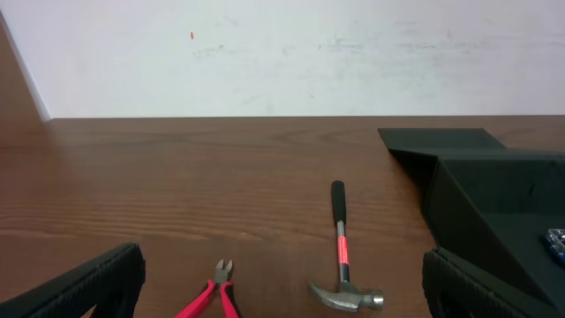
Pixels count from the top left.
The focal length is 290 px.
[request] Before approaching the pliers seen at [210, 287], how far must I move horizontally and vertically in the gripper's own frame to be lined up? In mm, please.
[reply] left by 67, down by 147
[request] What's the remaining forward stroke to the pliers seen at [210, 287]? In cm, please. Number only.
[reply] 11
